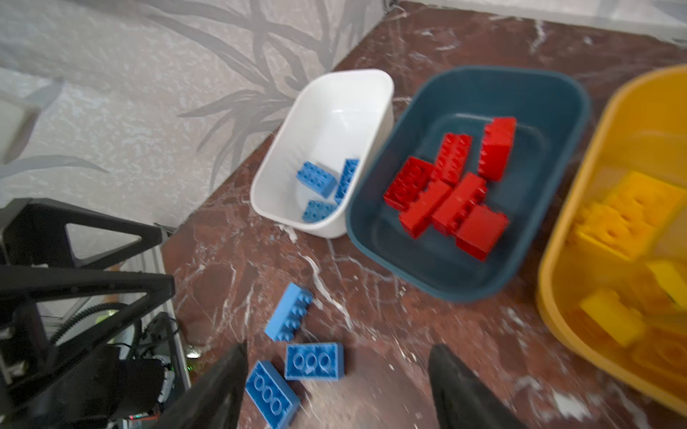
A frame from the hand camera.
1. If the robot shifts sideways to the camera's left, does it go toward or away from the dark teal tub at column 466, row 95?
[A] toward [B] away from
[B] away from
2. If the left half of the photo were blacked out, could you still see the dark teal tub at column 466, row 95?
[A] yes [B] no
[A] yes
